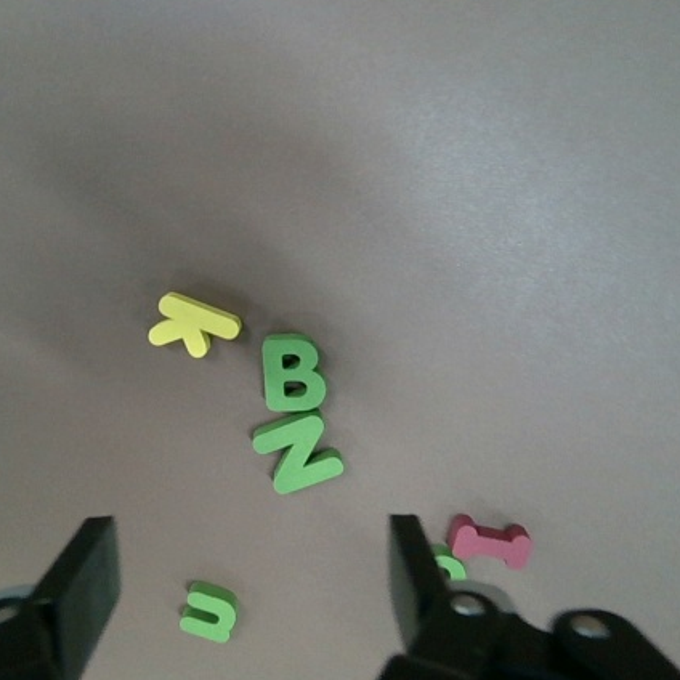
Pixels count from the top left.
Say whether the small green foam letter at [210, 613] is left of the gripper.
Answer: yes
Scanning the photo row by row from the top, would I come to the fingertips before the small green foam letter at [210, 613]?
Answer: Yes.
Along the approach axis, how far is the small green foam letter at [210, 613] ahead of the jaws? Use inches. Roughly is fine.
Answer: 5 inches forward.
